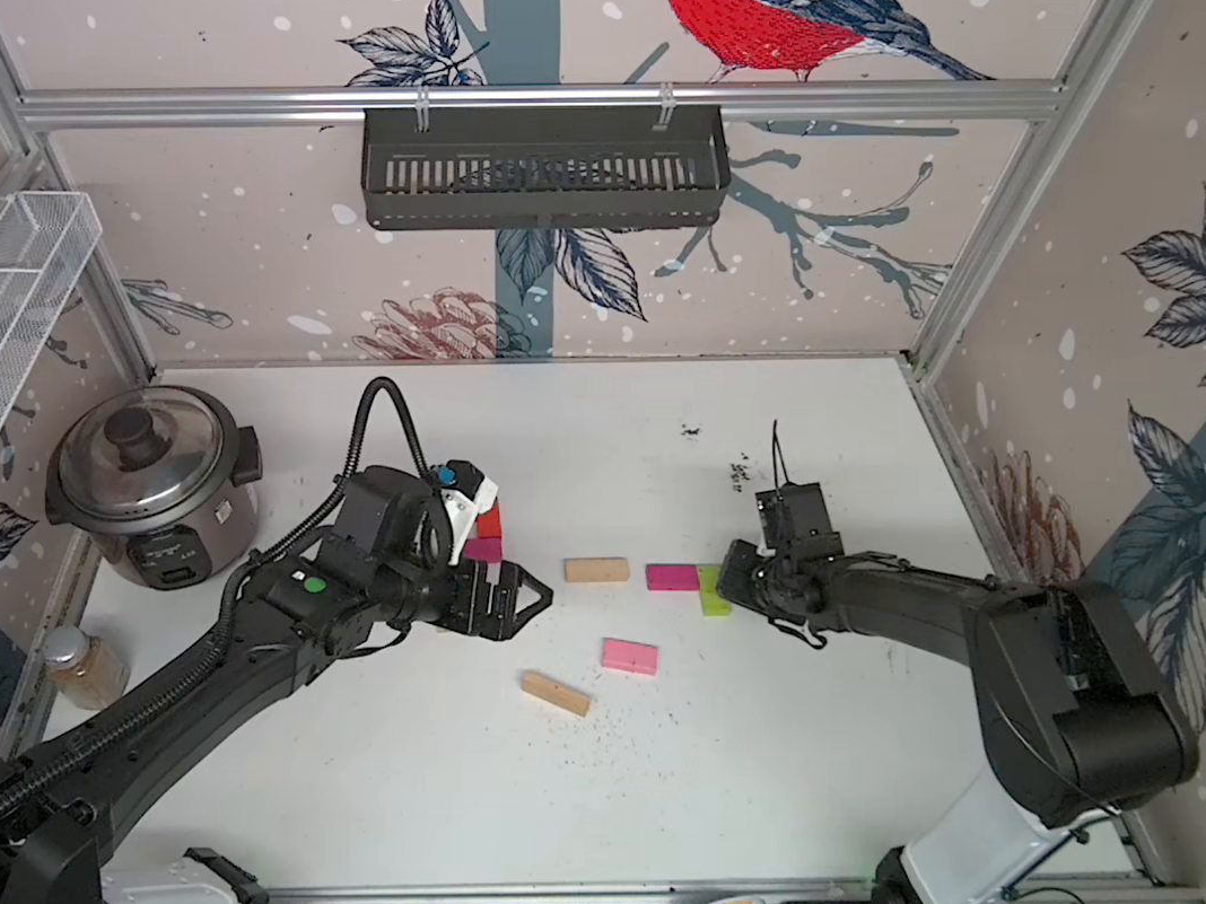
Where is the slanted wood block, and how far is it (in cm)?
(539, 686), 90.6 cm
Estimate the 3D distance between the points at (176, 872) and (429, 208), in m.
0.686
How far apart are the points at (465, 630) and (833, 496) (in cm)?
61.5
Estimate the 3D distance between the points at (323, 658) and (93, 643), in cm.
40.4
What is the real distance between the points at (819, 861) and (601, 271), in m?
0.768
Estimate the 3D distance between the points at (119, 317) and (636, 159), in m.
0.758
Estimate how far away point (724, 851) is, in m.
0.818
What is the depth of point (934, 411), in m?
1.236
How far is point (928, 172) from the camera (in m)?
1.041
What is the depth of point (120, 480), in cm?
91.3
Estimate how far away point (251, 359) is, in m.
1.269
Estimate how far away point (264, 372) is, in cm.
126.1
